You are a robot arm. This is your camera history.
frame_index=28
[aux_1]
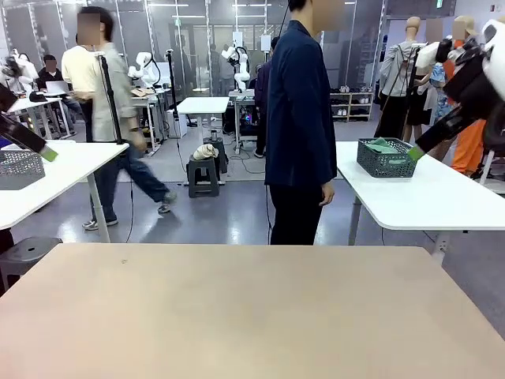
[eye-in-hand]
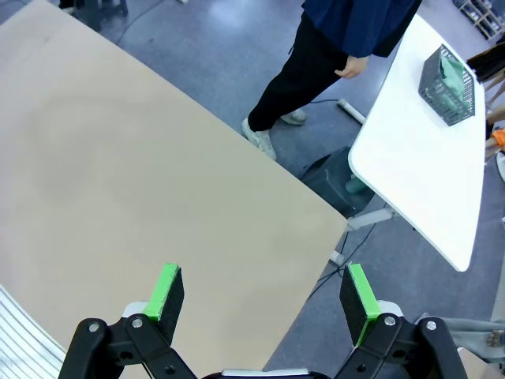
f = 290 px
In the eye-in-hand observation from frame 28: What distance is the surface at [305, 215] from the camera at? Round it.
63cm
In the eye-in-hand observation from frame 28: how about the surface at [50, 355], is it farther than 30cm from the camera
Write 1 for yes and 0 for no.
1
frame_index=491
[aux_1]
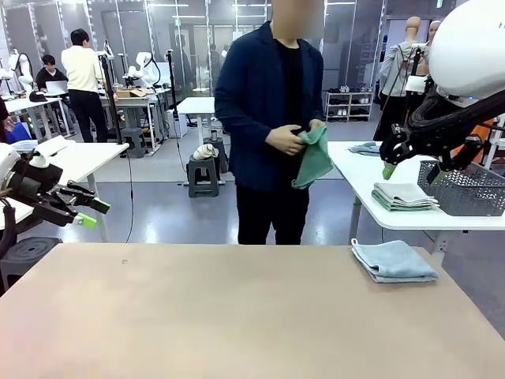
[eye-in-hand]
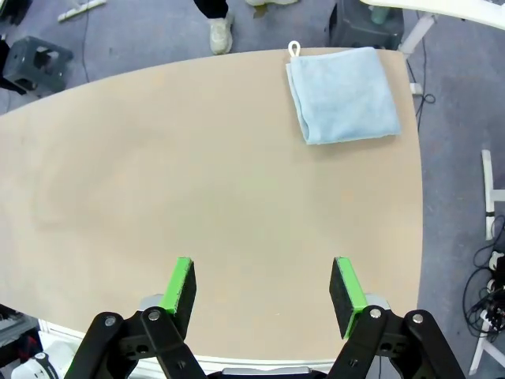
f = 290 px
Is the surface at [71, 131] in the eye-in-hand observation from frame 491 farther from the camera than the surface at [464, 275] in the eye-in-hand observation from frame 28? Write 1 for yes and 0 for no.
0
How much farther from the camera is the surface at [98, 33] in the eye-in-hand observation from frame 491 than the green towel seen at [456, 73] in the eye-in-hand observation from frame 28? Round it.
72cm
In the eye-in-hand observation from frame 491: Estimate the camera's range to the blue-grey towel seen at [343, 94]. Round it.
47cm
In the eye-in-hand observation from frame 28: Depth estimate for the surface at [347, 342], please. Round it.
149cm
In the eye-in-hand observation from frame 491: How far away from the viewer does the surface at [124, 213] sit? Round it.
54cm
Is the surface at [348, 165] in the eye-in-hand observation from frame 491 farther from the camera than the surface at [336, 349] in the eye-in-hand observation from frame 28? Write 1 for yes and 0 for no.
0
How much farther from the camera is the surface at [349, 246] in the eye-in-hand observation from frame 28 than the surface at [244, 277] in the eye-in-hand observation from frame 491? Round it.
115cm
